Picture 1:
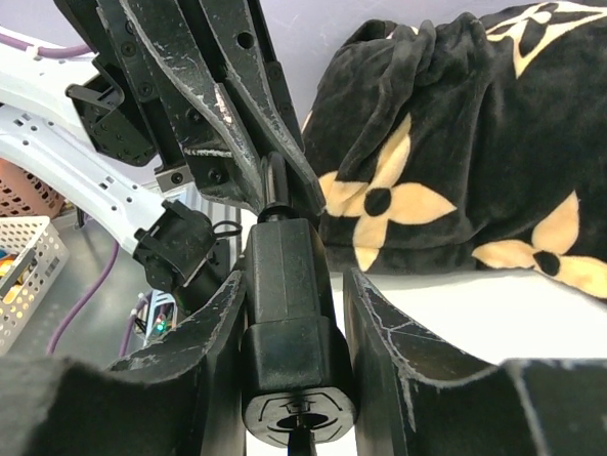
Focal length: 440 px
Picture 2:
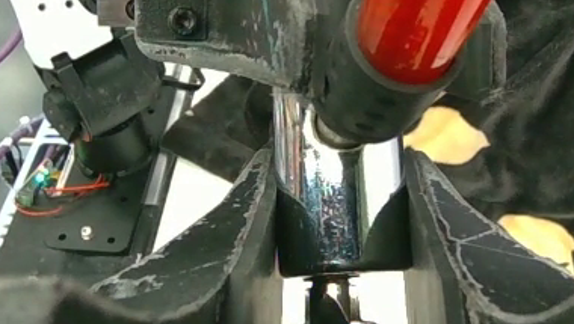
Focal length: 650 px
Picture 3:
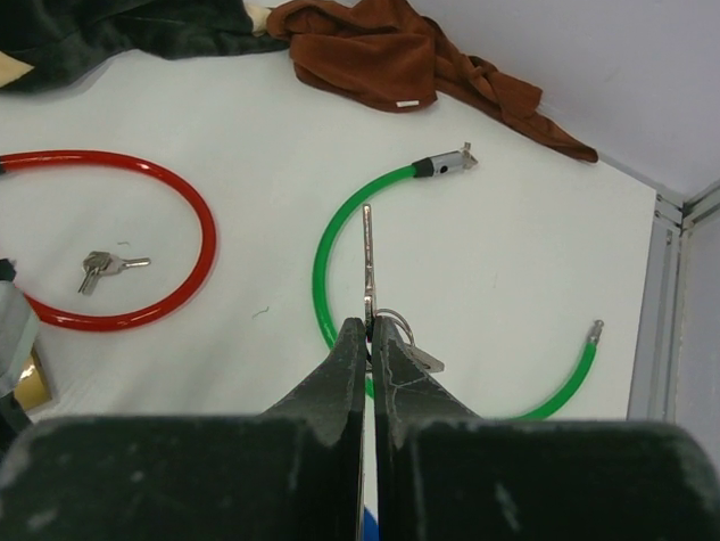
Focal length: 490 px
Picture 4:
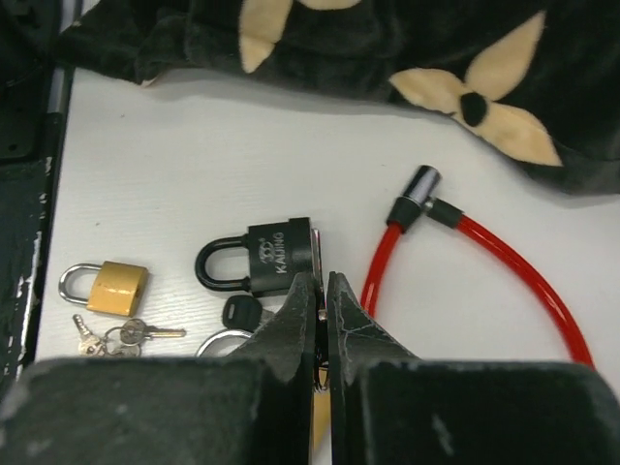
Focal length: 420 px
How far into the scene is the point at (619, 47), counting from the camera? From the viewpoint of this photo, the point at (619, 47) is 28.3 cm away.
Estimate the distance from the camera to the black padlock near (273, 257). The depth at the black padlock near (273, 257) is 30.0 cm.
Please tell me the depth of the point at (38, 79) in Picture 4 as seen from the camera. From the look of it, the point at (38, 79) in Picture 4 is 37.8 cm from the camera.
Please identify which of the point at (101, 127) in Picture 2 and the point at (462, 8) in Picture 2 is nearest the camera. In the depth comparison of the point at (101, 127) in Picture 2 and the point at (462, 8) in Picture 2, the closer one is the point at (462, 8) in Picture 2.
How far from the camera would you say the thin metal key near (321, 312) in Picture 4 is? The image puts the thin metal key near (321, 312) in Picture 4 at a depth of 10.8 cm.
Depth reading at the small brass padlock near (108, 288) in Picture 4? The camera sees the small brass padlock near (108, 288) in Picture 4 at a depth of 30.1 cm.
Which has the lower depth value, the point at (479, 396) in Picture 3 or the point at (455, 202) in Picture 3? Checking the point at (479, 396) in Picture 3 against the point at (455, 202) in Picture 3, the one with less depth is the point at (479, 396) in Picture 3.
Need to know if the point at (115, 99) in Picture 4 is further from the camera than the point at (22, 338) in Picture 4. Yes
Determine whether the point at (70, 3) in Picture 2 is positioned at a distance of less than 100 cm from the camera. Yes
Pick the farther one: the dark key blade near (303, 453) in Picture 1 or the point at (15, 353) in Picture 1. Of the dark key blade near (303, 453) in Picture 1 and the point at (15, 353) in Picture 1, the camera is farther from the point at (15, 353) in Picture 1.
